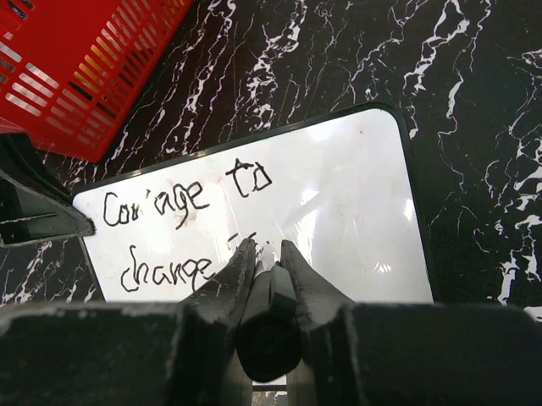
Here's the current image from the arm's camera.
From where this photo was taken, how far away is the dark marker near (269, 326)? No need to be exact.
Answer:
about 8 cm
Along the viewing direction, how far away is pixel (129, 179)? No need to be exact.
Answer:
about 28 cm
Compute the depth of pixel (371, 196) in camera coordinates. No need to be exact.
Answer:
about 22 cm
